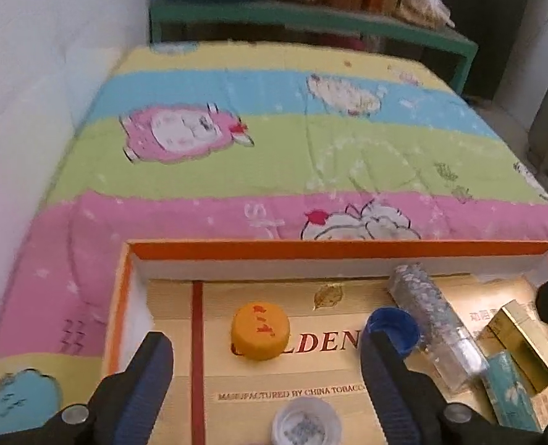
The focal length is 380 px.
Q: What distance is point (175, 418) from the camera at?
(A) 234 mm (B) 148 mm
A: B
Q: is the glitter tube at (435, 328) nearer to camera compared to point (104, 82)
(A) No (B) Yes
A: B
Q: From where the camera is, is the orange tray at (339, 249) the more distant one compared to point (321, 421)?
(A) Yes (B) No
A: A
Q: For point (451, 442) and point (423, 194), which is farther from the camera?
(A) point (451, 442) (B) point (423, 194)
A: B
